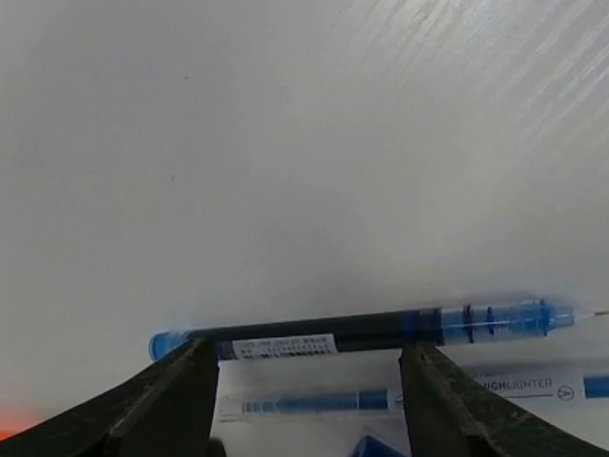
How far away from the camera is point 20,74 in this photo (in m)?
0.175

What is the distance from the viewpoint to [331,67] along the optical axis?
145 mm

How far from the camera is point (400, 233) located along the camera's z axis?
0.484 ft

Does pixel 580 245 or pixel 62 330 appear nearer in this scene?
pixel 580 245

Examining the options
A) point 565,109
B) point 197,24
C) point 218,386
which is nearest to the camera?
point 565,109

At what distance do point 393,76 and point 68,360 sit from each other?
13.6 centimetres

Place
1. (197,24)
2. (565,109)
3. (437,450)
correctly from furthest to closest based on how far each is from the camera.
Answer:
(197,24), (565,109), (437,450)

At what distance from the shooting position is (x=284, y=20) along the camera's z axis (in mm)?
147

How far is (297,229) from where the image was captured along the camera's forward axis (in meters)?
0.157

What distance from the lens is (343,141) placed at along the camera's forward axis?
0.485 feet

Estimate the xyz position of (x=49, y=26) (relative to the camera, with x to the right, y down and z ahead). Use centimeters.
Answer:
(-6.9, -5.4, 16.8)

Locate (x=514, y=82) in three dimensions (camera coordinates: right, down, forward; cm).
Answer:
(4.6, -3.2, 13.2)

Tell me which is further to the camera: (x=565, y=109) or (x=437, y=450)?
(x=565, y=109)

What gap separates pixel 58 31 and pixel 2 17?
0.019 m

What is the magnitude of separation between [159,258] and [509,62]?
106mm

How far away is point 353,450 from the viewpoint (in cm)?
16.4

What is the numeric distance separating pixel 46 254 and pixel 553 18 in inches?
6.08

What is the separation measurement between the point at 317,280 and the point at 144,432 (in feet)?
0.235

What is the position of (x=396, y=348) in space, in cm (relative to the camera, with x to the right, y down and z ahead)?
(2.4, 3.1, 15.2)

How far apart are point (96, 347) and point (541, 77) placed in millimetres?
149

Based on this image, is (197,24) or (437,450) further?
(197,24)

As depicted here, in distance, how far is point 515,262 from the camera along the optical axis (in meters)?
0.140

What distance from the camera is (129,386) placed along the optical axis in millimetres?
108
